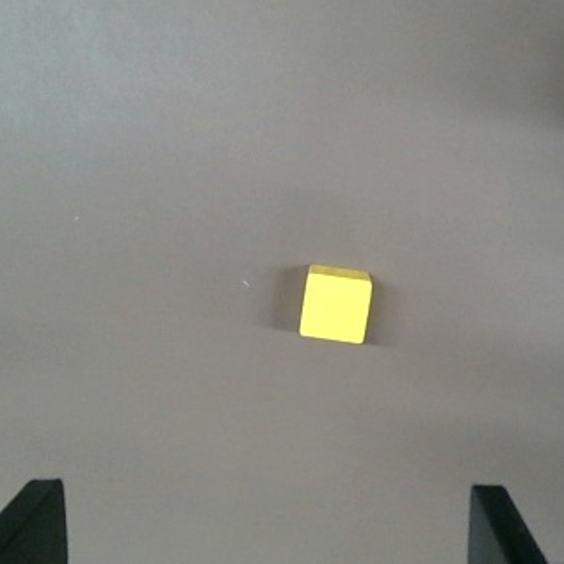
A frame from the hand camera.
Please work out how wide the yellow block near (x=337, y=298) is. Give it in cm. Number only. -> 4.9
